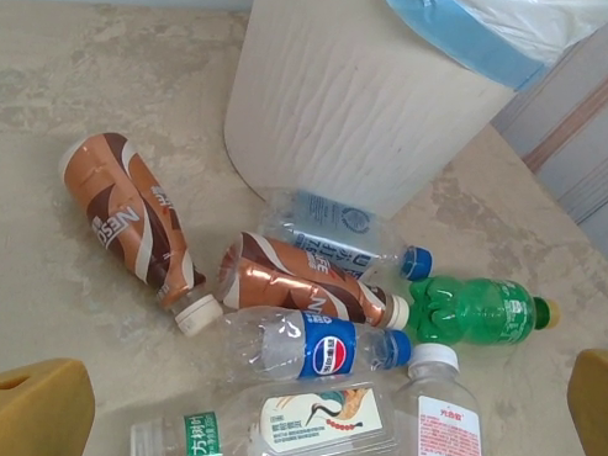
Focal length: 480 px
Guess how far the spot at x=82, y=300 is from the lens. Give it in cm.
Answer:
35.4 cm from the camera.
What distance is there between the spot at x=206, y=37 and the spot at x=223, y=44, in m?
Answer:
Somewhere around 0.023 m.
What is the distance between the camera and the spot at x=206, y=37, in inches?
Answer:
About 23.3 in from the camera.
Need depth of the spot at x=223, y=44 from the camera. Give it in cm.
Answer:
About 59.6 cm.
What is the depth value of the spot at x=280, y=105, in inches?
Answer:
Looks like 15.3 in.
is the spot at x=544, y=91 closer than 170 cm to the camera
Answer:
yes
